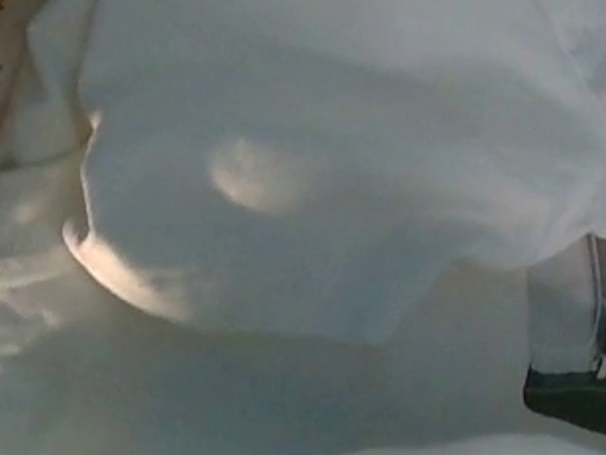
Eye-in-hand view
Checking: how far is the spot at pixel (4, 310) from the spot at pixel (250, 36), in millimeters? about 98 millimeters
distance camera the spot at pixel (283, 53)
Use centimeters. about 22.1 centimeters
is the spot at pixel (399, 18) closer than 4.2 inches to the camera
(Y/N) N
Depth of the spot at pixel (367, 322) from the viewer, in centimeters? about 22.6 centimeters
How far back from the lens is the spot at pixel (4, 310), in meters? about 0.203 meters
